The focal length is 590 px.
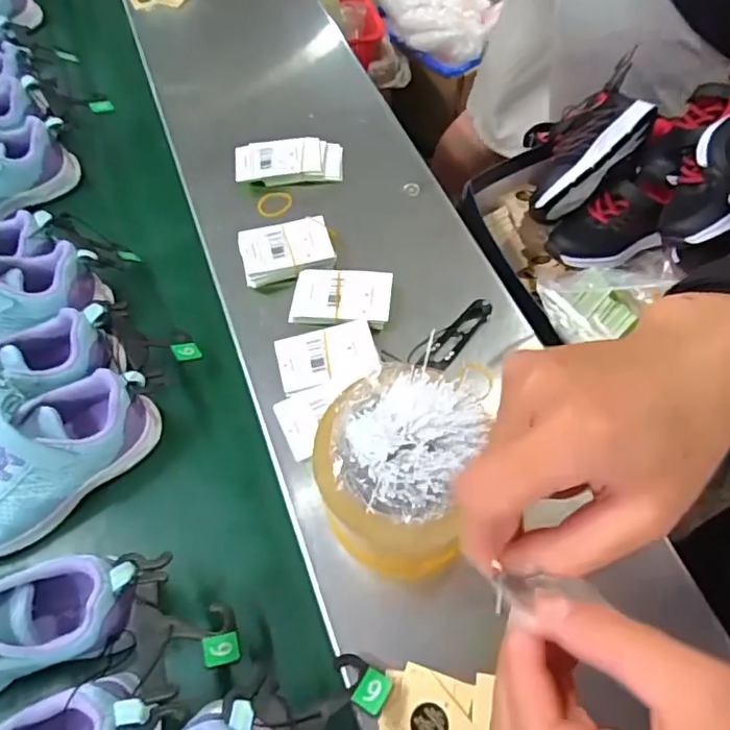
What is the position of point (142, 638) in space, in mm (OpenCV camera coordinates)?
(-147, 181, 393)

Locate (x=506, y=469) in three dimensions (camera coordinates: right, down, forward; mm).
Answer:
(45, 34, 190)

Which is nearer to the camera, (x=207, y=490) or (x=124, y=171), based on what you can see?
(x=207, y=490)

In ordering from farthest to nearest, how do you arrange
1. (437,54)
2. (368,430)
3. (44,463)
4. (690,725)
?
(437,54) → (44,463) → (368,430) → (690,725)

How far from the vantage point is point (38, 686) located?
404 mm

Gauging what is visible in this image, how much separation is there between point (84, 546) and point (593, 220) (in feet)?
1.851

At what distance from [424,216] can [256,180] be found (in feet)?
0.573

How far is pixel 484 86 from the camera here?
965 millimetres

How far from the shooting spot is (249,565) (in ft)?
1.450

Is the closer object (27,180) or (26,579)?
(26,579)

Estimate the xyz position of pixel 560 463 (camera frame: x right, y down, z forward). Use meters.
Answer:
(0.061, 0.031, 0.185)

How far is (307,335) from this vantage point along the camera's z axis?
493mm

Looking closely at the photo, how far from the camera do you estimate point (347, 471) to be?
314 mm

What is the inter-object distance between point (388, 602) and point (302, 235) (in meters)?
0.321

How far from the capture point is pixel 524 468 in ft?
0.616

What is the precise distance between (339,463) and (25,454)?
0.810 ft

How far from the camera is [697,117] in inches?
23.61

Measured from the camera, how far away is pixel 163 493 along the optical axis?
1.555 ft

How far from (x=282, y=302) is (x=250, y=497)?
0.177 metres

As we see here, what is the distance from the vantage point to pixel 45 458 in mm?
424

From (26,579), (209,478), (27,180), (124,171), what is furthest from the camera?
(124,171)

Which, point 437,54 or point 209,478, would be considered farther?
point 437,54

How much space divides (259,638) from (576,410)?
329 millimetres
